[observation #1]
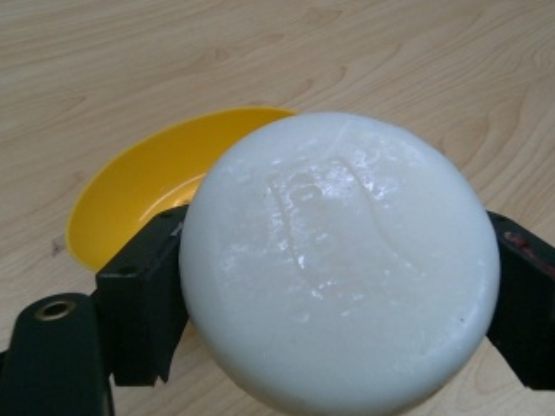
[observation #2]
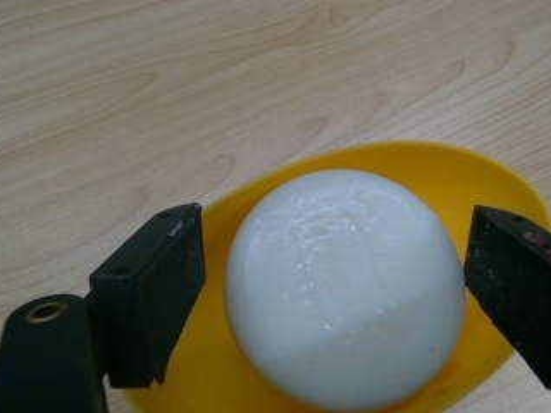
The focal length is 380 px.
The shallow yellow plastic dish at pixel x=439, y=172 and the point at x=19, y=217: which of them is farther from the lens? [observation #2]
The point at x=19, y=217

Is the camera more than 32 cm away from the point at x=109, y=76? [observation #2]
No

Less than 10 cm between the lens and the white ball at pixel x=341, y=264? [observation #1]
Yes

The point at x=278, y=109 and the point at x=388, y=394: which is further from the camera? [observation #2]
The point at x=278, y=109

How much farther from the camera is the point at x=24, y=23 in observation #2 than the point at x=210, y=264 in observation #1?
14.1 cm

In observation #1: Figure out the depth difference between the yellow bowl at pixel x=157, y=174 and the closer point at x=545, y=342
12.1 cm

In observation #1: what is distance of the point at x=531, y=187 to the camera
25.6 cm

